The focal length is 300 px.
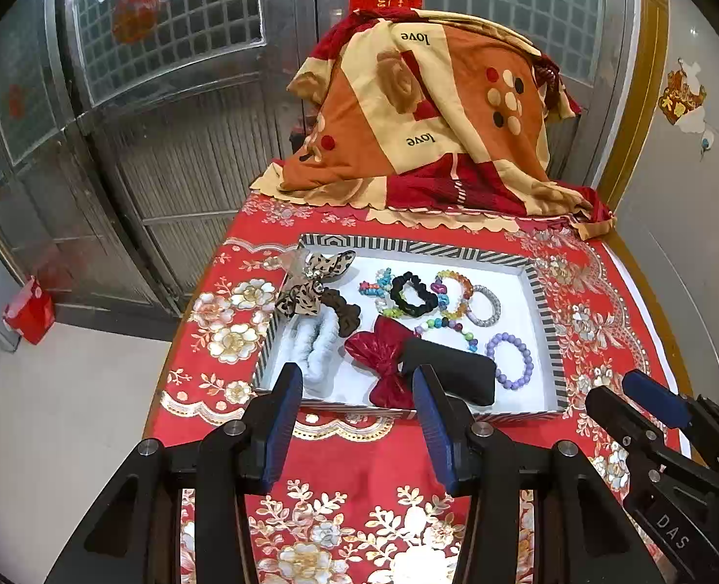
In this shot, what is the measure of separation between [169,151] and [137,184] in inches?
8.46

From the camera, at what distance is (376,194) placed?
0.502m

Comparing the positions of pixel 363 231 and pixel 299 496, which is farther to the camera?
pixel 363 231

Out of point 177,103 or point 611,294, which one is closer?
point 611,294

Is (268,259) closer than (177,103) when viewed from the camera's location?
Yes

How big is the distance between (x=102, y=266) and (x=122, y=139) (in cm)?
69.5

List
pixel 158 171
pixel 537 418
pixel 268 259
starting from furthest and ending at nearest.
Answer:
pixel 158 171, pixel 268 259, pixel 537 418

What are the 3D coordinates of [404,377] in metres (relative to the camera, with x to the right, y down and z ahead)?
(0.043, 0.082, 0.279)

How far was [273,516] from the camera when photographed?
215 mm

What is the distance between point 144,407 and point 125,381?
0.664 ft

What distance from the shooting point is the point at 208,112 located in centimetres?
63.3

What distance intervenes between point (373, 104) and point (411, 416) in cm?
52.6

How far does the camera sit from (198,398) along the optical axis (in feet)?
0.945

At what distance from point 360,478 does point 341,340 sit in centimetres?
15.5

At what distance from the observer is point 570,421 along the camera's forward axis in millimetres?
266

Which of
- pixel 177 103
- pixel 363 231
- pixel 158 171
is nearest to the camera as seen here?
pixel 363 231

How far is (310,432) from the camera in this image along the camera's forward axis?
0.897 ft

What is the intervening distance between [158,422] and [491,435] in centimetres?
33.3

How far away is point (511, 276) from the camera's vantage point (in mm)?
408

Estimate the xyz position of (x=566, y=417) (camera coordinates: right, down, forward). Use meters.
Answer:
(0.246, 0.145, 0.270)

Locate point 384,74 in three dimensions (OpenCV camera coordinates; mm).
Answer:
(48, -414, 460)

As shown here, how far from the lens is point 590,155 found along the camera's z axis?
629mm

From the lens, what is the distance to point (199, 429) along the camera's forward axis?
0.870ft
